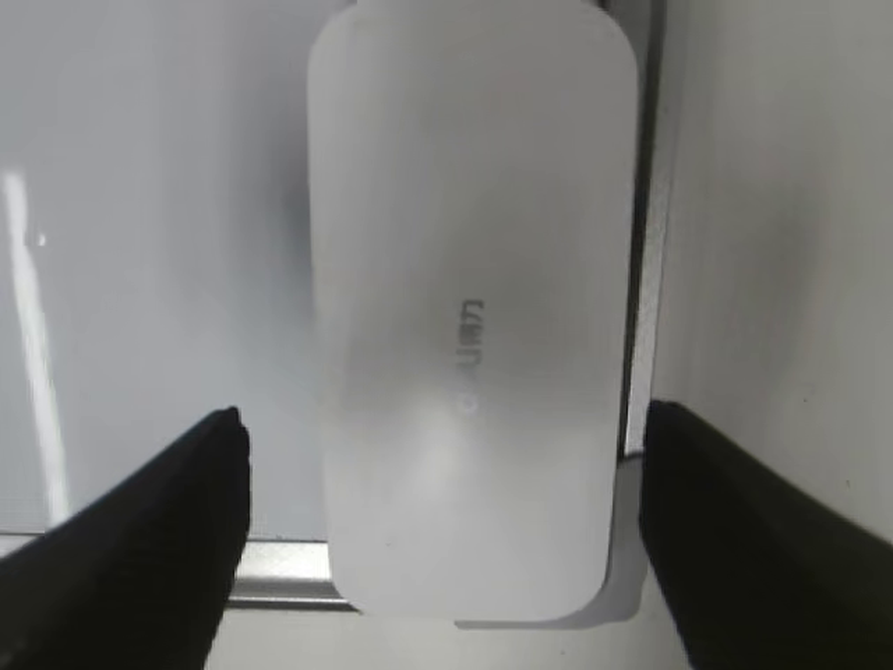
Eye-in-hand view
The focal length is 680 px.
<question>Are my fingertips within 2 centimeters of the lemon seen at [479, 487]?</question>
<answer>This image doesn't seem to have a lemon in it.</answer>
